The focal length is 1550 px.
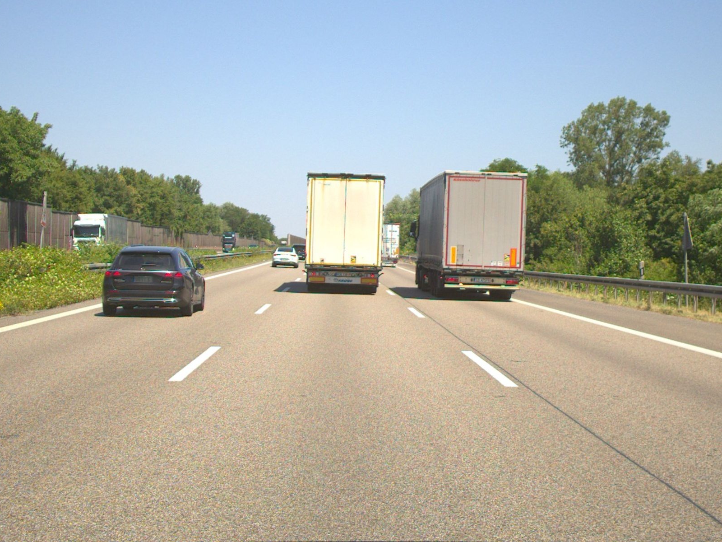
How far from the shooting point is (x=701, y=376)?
63.0 feet

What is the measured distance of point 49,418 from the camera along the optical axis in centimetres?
1352

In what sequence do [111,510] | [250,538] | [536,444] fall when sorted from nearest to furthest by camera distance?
[250,538] → [111,510] → [536,444]

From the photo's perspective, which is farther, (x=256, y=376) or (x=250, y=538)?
(x=256, y=376)

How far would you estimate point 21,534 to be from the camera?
8.19 metres

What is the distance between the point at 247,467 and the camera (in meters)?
10.7

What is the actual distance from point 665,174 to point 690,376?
199ft

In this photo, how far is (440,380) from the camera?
18.1 meters

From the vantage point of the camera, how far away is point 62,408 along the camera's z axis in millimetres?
14353

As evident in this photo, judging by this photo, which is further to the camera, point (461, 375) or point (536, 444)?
point (461, 375)

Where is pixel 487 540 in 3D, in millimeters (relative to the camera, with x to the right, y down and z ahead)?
(663, 1406, 8124)

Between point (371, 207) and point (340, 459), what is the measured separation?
129 feet

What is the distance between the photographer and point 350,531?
835 centimetres

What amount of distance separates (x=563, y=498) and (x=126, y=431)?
452 centimetres

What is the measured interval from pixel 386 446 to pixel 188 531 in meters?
3.79

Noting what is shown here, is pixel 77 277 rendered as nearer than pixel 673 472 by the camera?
No

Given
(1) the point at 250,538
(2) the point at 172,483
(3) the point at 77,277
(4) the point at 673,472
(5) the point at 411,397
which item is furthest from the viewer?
(3) the point at 77,277

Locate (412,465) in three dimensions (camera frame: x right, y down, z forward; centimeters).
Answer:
(36, 136, 1092)

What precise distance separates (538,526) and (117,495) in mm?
2672

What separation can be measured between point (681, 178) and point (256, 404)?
65584 mm

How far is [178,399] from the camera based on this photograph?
15.2 metres

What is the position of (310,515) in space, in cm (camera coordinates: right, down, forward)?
(-29, 139, 885)

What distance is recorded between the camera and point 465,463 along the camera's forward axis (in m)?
11.0
